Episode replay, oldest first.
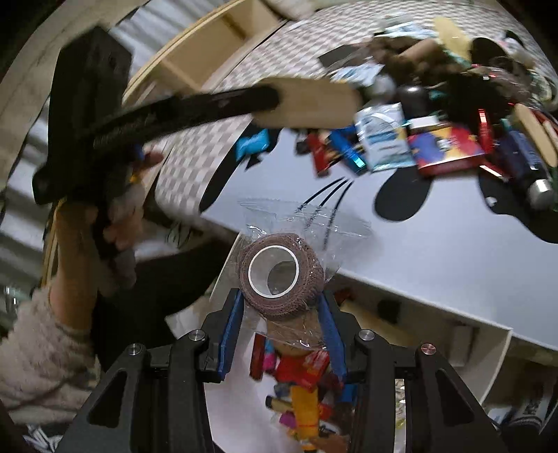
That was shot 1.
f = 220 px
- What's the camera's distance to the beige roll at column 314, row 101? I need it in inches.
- 5.1 inches.
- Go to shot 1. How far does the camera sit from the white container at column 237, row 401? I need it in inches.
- 10.8 inches.
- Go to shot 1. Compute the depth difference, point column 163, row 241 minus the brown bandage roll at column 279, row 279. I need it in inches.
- 27.7 inches.
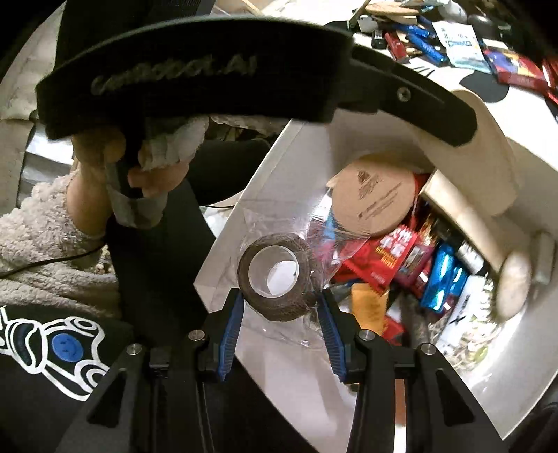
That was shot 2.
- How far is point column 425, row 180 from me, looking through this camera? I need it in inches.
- 7.5 inches.
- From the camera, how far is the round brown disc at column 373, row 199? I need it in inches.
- 7.7 inches.
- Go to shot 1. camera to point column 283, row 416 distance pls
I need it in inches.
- 8.8 inches.
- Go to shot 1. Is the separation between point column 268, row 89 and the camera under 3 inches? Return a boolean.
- False
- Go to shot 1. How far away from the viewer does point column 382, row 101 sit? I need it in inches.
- 9.1 inches.
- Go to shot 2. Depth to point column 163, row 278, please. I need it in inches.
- 9.2 inches.
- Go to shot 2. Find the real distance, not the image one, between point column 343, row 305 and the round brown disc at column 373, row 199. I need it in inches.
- 4.6 inches.
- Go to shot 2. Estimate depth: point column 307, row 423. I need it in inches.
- 5.0 inches.
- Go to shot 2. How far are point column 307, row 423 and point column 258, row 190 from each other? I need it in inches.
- 8.8 inches.
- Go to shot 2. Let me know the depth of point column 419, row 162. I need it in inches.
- 7.8 inches.
